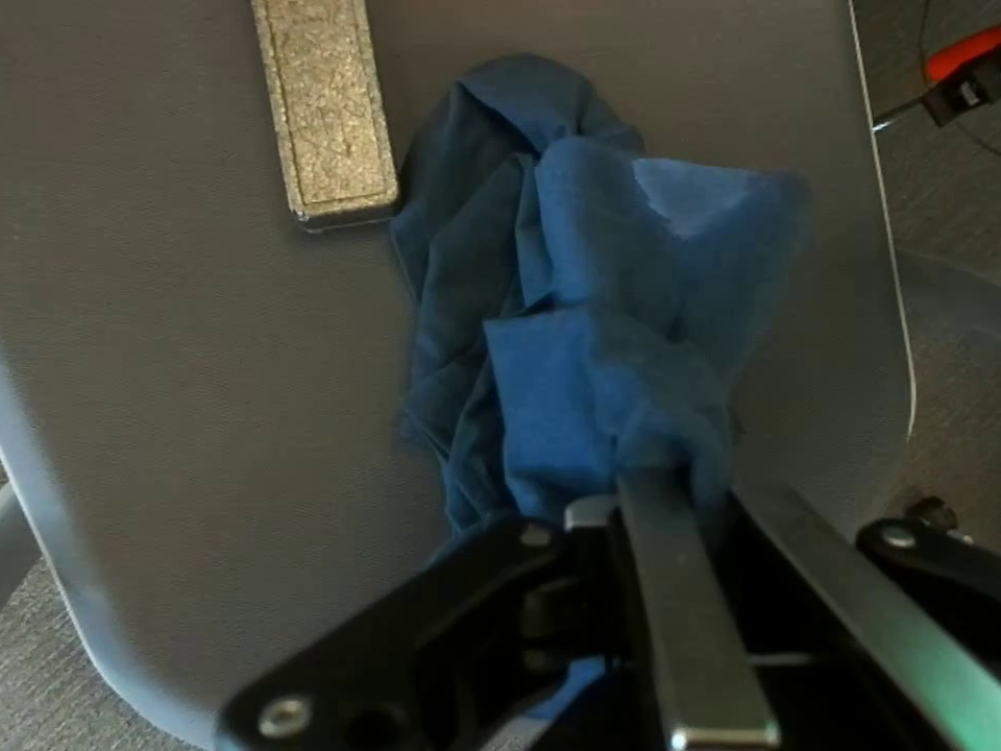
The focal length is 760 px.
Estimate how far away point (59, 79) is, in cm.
34.4
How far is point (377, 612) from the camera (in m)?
0.10
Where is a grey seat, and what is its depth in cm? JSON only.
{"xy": [198, 364], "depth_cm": 36.2}
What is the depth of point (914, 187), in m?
1.32
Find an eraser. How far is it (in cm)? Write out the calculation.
Location: (330, 104)
Opposite edges: (273, 118), (382, 99)
Apparent size = sqrt((382 - 273)^2 + (118 - 99)^2) = 111 px
Real size: about 4.9 cm
Distance = focal length * real size / apparent size = 760 * 4.9 / 111 = 33.5 cm
